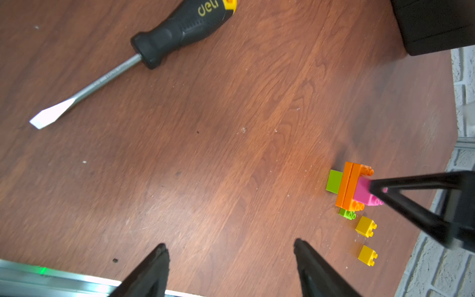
Seen from the wrist camera, the screwdriver at pixel (179, 28) is offset from the fingertips by 1.5 in to the left.
Moving straight along its axis, the tool tip reaches the level of the screwdriver at pixel (179, 28) after 3.2 in.
In the end effector frame, the vertical misalignment between the approach axis and the screwdriver at pixel (179, 28) is 4.2 in up.
